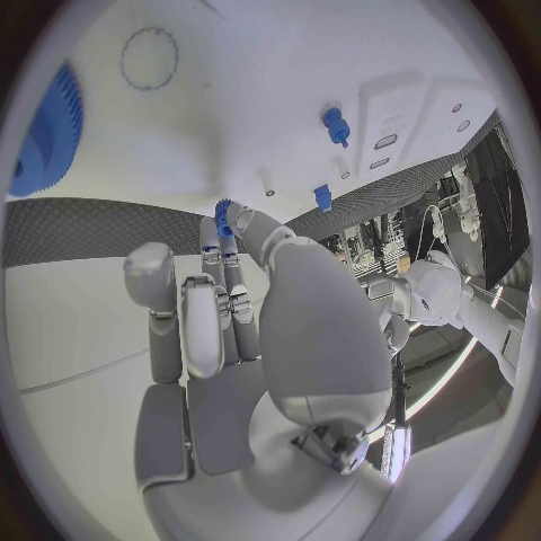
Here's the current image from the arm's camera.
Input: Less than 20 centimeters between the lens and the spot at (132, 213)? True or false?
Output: true
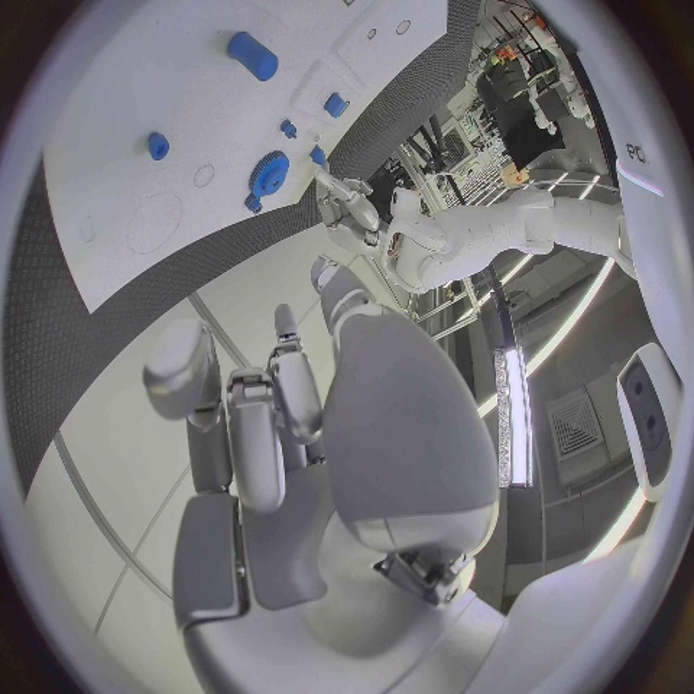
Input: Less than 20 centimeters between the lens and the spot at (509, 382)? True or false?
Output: false
